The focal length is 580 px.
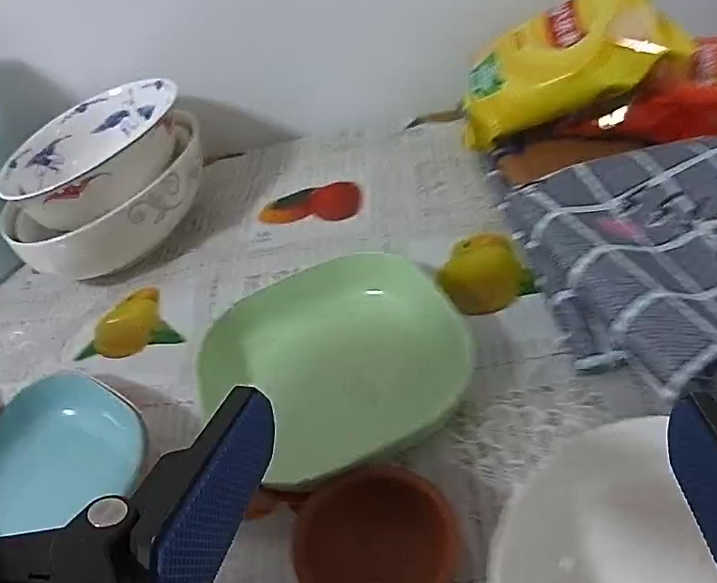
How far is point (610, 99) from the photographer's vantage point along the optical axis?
37.7 cm

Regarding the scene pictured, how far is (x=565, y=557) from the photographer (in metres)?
0.198

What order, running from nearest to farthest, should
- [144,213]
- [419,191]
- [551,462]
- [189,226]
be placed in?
[551,462]
[144,213]
[419,191]
[189,226]

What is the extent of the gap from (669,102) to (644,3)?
3.05 inches

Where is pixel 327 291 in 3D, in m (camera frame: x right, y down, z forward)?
(-0.019, 0.000, 0.361)

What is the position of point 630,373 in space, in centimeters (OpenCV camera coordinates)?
(13.6, 4.4, 26.9)

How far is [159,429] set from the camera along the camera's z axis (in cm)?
32.4

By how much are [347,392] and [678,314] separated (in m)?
0.176

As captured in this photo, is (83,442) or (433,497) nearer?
(433,497)

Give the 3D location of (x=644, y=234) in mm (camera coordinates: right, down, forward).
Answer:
(160, -31, 296)

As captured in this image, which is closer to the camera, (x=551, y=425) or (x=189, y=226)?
(x=551, y=425)

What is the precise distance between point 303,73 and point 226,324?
0.281 metres

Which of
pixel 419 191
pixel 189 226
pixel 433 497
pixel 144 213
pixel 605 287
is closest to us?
pixel 433 497

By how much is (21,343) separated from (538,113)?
445 mm

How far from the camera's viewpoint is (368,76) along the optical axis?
20.38 inches

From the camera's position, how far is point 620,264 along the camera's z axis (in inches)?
10.19

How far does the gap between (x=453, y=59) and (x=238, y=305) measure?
0.318 metres

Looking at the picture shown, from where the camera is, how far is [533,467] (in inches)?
9.94

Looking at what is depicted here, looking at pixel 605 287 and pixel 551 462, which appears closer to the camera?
pixel 551 462

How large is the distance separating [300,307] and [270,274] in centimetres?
4.6

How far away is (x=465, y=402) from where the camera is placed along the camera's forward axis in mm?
292

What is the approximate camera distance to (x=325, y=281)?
0.359 meters

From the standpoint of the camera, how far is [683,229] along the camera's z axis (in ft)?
0.955
